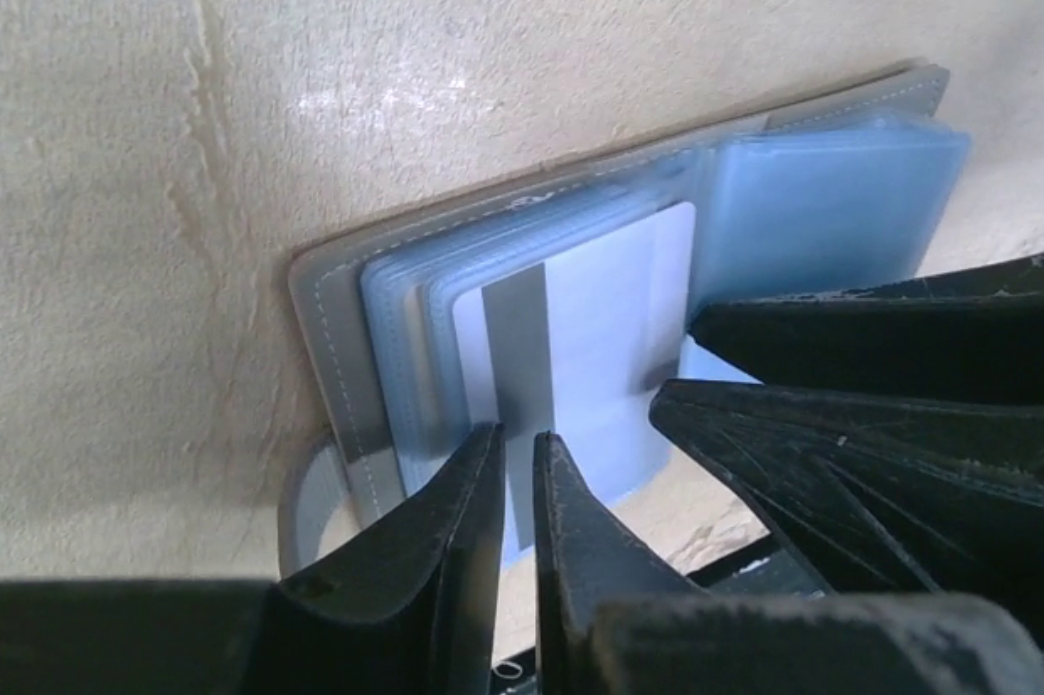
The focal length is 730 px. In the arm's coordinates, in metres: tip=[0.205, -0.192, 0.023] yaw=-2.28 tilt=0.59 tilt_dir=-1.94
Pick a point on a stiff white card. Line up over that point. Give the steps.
Stiff white card: pixel (598, 320)
Where the gripper would land: (477, 393)
Error right in the image ≈ 0.021 m
Error up in the image ≈ 0.021 m
Image right, in the arm's axes = (cos(yaw), sin(yaw)) = (cos(-2.28), sin(-2.28)) = (-0.651, -0.759)
Image up, in the arm's axes = (-sin(yaw), cos(yaw)) = (0.759, -0.651)
Move = error right * image right + error up * image up = 0.021 * (-0.651, -0.759) + 0.021 * (0.759, -0.651) = (0.002, -0.030) m
Goal = tip + move = (0.205, -0.192) + (0.002, -0.030) = (0.207, -0.222) m
Distance to move = sqrt(0.002^2 + (-0.030)^2) = 0.030 m
Lined up to begin with (within 0.02 m)? 0.030 >= 0.02, so no
